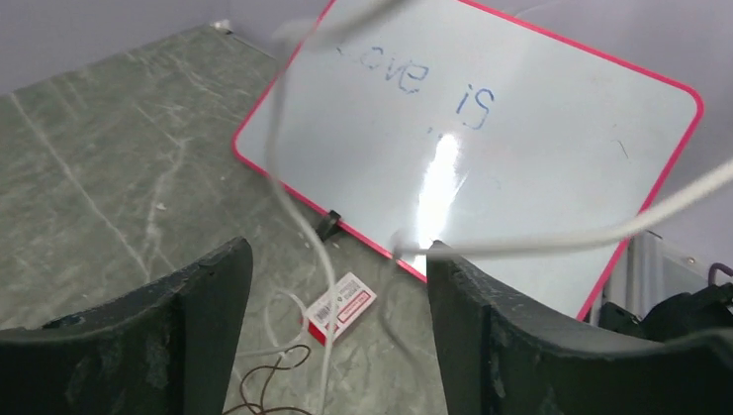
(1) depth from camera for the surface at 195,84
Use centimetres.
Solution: Somewhere near 59.4 centimetres.
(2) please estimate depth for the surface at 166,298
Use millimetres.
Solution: Roughly 90 millimetres from the viewpoint.
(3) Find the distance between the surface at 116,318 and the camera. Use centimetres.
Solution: I'd say 7.9 centimetres.
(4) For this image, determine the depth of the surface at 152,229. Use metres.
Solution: 0.419 metres, roughly.
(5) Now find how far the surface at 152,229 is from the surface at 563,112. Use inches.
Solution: approx 16.9 inches
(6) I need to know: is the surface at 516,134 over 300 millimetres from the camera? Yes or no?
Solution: yes
